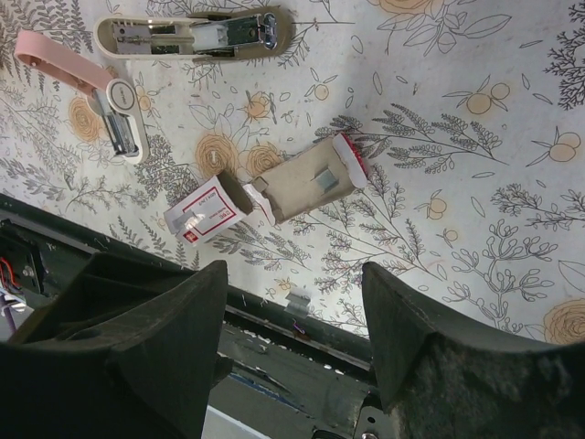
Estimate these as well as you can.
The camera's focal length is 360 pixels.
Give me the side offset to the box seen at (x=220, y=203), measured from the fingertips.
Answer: For the box seen at (x=220, y=203): 5.4 cm left.
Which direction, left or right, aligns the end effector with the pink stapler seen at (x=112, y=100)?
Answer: The pink stapler seen at (x=112, y=100)? left.
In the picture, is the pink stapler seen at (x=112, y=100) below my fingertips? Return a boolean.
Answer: False.
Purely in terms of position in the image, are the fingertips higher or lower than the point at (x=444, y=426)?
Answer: In the image, the fingertips appear higher than the point at (x=444, y=426).
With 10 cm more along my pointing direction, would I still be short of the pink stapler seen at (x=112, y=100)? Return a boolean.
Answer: True
